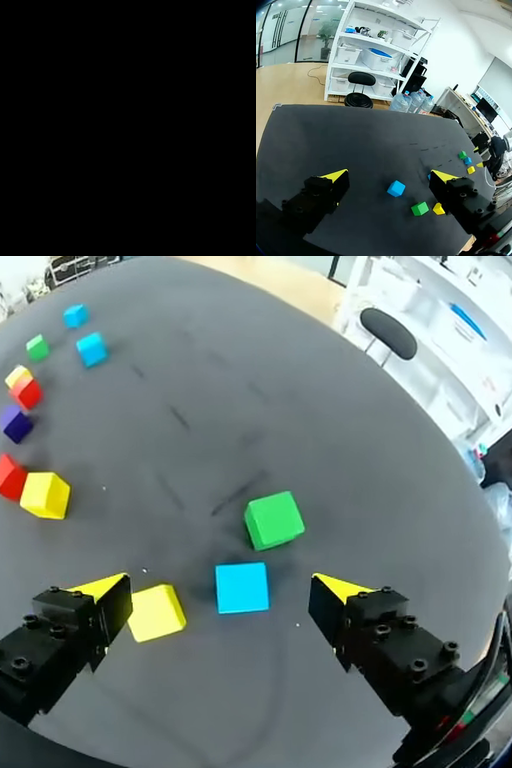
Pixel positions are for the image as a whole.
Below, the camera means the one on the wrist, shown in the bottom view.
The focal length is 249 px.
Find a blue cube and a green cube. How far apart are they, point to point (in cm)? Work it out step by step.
Blue cube: pixel (241, 586), depth ≈ 13.8 cm
Green cube: pixel (274, 519), depth ≈ 15.6 cm
Offset across the image ≈ 4.3 cm
Depth offset = 15.6 - 13.8 = 1.8 cm
Straight-line distance = √(offset across the image² + depth offset²) = √(4.3² + 1.8²) = 4.7 cm
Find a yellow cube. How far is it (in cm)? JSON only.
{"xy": [156, 611], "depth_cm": 13.0}
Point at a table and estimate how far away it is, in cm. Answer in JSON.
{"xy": [221, 394], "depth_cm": 23.3}
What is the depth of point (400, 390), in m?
0.27
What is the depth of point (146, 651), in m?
0.14
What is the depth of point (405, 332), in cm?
68.6
